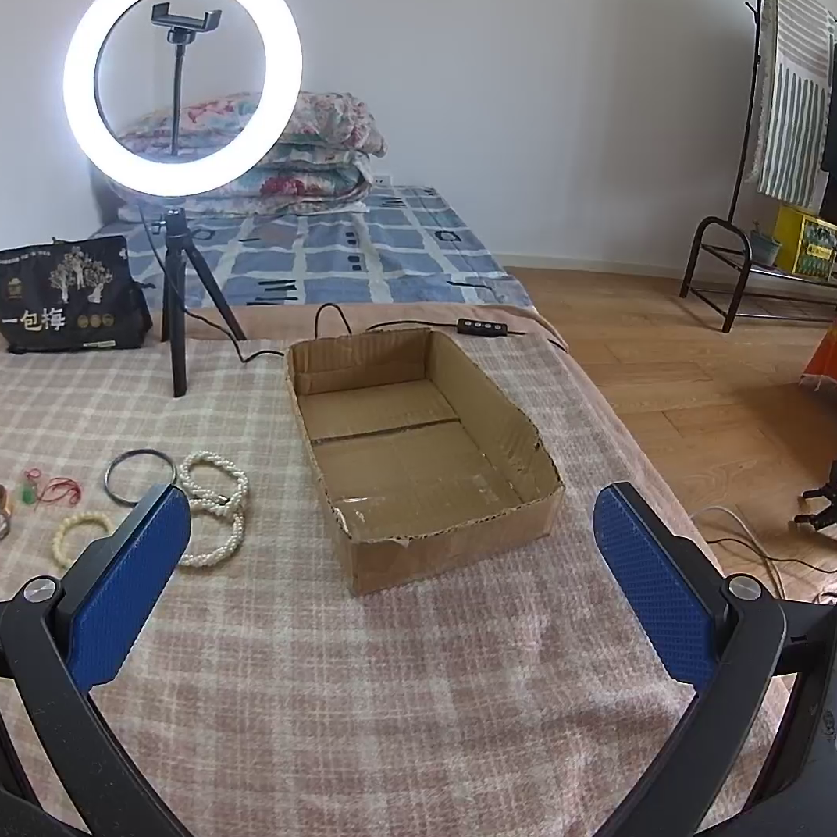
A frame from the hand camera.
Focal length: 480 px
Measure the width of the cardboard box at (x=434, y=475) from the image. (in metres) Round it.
0.19 metres

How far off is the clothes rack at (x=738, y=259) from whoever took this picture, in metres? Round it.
1.53 metres

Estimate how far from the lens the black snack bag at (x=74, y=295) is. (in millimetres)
523 millimetres

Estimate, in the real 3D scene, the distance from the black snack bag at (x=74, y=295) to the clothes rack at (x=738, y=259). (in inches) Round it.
82 inches

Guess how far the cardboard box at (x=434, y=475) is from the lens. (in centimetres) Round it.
41 centimetres

